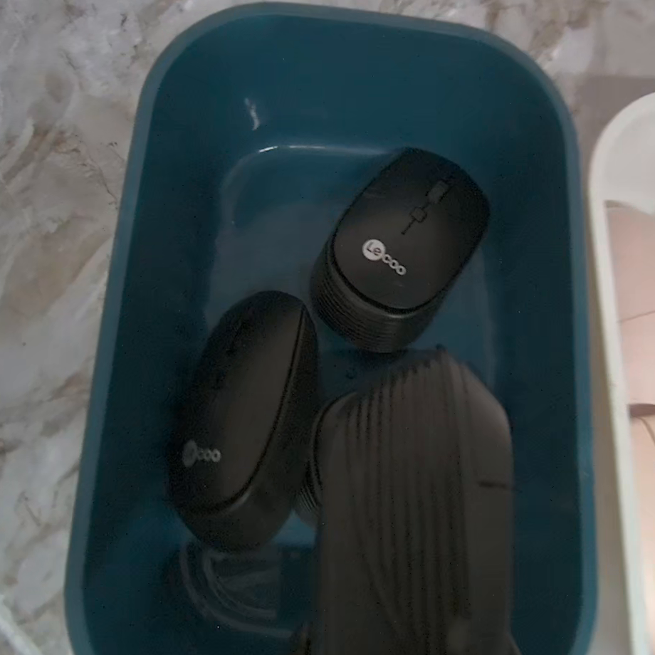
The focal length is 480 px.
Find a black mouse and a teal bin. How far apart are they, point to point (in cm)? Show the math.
Black mouse: pixel (402, 241), depth ≈ 20.6 cm
Teal bin: pixel (284, 99), depth ≈ 21.0 cm
Difference across the image ≈ 7.9 cm
Depth difference = 21.0 − 20.6 = 0.4 cm
Total distance = √(difference across the image² + depth difference²) = √(7.9² + 0.4²) = 7.9 cm
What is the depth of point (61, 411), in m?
0.21
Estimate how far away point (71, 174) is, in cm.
23.5
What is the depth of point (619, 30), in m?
0.28
